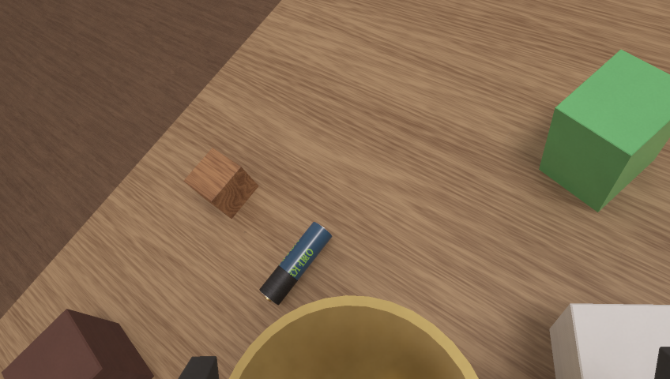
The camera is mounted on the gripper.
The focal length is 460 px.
How far back from the lens is the spot at pixel [144, 210]? -> 32.1 cm
delta depth the spot at pixel [309, 91] vs the block at [608, 129]? -> 13.3 cm
Is the spot at pixel [461, 361] more in the foreground than the cube at [221, 182]? -> yes
Between the battery at [295, 263] and the spot at pixel [404, 5], which is nearer the lens? -> the battery at [295, 263]
What distance is the spot at pixel [178, 36] from the camera at? -> 183.3 cm
The spot at pixel [172, 5] — depth? -> 193.8 cm
